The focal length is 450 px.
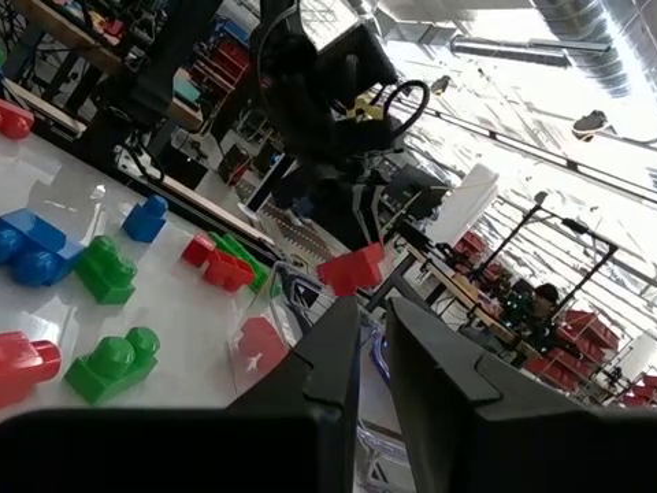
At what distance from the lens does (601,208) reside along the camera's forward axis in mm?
4430

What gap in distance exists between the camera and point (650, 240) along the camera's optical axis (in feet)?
13.865

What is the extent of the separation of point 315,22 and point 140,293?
5.124 m

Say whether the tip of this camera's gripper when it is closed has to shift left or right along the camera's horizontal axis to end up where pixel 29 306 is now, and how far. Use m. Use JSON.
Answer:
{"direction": "left", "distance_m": 0.247}

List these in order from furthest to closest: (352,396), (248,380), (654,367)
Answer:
(654,367) → (248,380) → (352,396)

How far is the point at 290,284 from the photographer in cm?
76.8

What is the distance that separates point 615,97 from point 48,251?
3869mm

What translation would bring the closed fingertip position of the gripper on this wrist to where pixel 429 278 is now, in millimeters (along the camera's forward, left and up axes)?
(3543, -811, -244)

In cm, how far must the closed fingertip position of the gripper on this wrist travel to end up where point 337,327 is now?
2.5

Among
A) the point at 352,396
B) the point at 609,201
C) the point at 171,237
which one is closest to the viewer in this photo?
the point at 352,396

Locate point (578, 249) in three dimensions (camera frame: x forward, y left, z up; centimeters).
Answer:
(390.7, -218.3, -3.1)

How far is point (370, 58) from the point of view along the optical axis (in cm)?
43.1

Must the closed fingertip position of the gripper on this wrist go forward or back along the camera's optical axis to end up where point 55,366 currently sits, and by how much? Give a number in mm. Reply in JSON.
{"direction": "forward", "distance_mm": 181}

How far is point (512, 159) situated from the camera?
4.890 m

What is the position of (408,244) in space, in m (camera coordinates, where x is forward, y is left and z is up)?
(3.788, -0.676, 0.016)

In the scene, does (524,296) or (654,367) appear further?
(654,367)

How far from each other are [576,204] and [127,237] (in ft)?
16.081

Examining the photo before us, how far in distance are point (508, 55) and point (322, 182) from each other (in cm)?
408.4

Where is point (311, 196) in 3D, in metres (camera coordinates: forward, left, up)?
(0.401, 0.016, 0.045)

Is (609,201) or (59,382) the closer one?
(59,382)

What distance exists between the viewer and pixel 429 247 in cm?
376.1

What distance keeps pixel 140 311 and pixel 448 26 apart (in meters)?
4.944

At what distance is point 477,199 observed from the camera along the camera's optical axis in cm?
422.1

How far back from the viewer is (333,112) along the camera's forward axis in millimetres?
462

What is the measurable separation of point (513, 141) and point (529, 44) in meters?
1.217

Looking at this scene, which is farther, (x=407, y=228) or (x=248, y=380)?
(x=407, y=228)

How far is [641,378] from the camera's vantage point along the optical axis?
3879 mm
